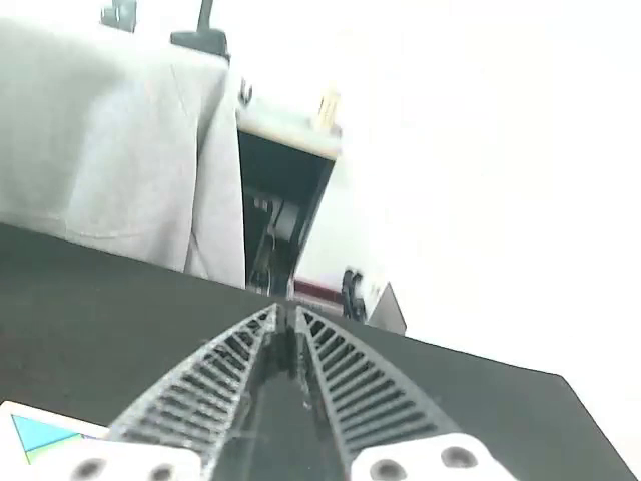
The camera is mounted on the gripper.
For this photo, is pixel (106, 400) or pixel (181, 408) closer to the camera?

pixel (181, 408)

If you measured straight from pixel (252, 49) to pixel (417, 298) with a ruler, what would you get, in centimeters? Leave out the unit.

100.7

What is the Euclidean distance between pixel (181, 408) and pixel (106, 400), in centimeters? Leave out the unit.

32.5

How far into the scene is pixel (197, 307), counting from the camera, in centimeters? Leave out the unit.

49.4

